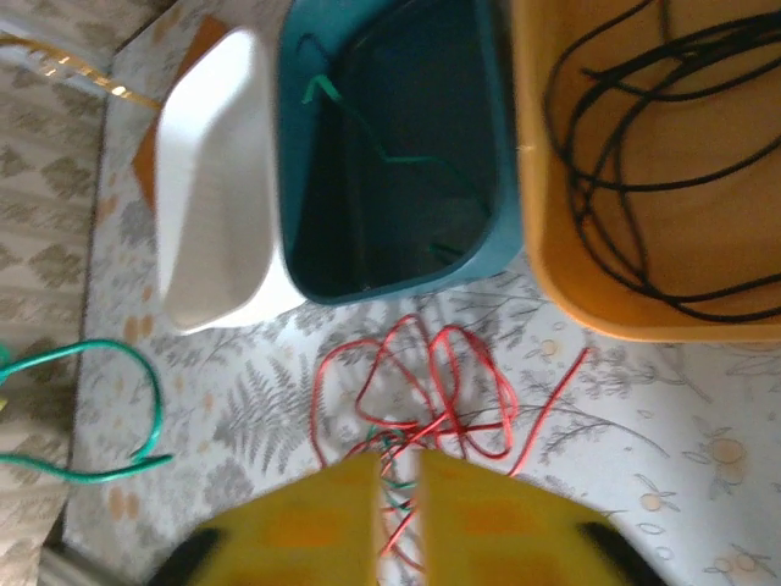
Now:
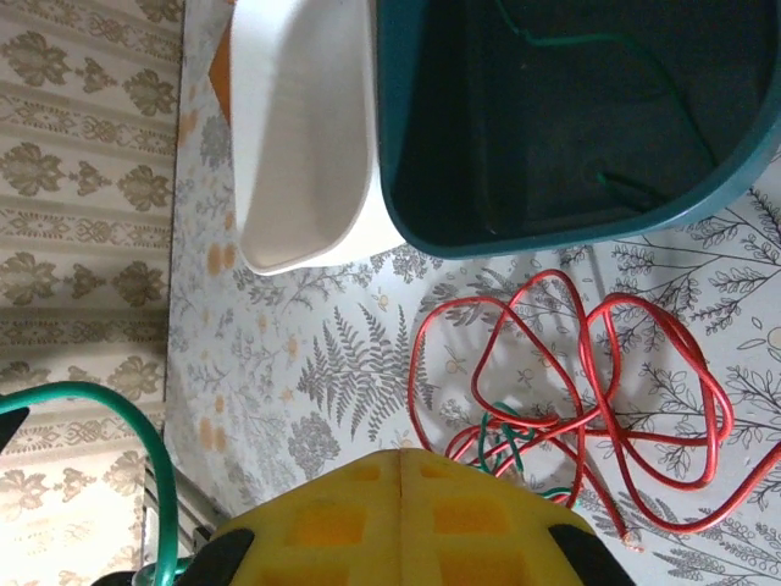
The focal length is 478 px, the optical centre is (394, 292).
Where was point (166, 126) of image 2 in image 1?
[82, 208]
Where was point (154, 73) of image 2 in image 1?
[72, 161]
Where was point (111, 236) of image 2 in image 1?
[19, 312]
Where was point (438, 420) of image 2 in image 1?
[336, 444]
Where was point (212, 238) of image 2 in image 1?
[129, 311]
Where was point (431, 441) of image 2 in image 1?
[330, 462]
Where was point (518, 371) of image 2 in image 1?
[393, 394]
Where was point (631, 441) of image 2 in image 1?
[470, 433]
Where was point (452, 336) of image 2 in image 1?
[343, 374]
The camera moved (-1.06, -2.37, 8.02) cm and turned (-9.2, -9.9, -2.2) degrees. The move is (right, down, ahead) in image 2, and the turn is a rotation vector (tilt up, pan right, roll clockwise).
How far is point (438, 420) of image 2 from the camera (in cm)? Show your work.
Same point in image 1: (336, 444)
Lens distortion: small
With the camera's turn undone = (336, 444) rotated by (9.2, 9.9, 2.2) degrees = (416, 361)
Parallax in y = 361 − 420 = -59 px
Pixels from centre = 361 − 292 = 69 px
Depth = (focal length × move down − pixels from centre × move ahead) ÷ parallax = (478 × (-2.37) − 69 × 8.02) ÷ (-59) = (-1132.86 − 553.38) ÷ (-59) = -1686.24 ÷ (-59) = 28.6 cm
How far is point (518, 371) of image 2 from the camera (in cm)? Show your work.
Same point in image 1: (393, 394)
Lens distortion: small
With the camera's turn undone = (393, 394) rotated by (9.2, 9.9, 2.2) degrees = (473, 318)
Parallax in y = 318 − 371 = -53 px
Pixels from centre = 318 − 292 = 26 px
Depth = (focal length × move down − pixels from centre × move ahead) ÷ parallax = (478 × (-2.37) − 26 × 8.02) ÷ (-53) = (-1132.86 − 208.52) ÷ (-53) = -1341.38 ÷ (-53) = 25.3 cm
